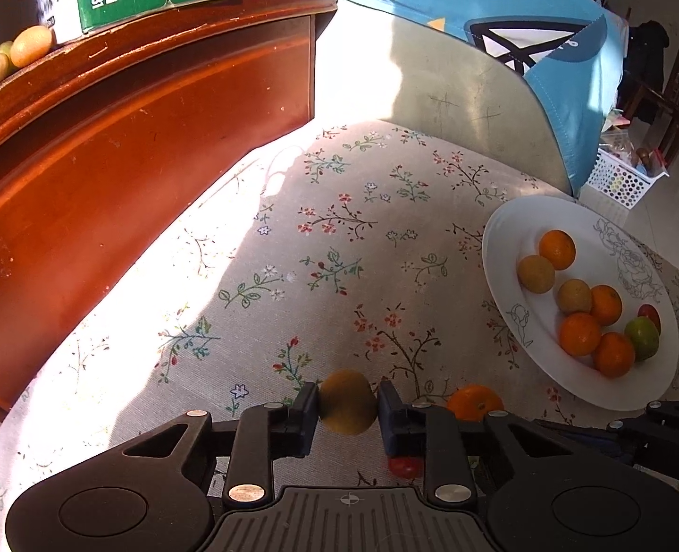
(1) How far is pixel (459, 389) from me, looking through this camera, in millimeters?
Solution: 190
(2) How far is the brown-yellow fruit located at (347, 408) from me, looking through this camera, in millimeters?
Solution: 133
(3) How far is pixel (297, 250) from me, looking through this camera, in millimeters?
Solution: 255
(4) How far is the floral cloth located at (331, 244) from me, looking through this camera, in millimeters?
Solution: 260
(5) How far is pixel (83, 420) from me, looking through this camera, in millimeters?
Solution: 161
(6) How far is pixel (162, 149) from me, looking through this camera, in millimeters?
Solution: 233
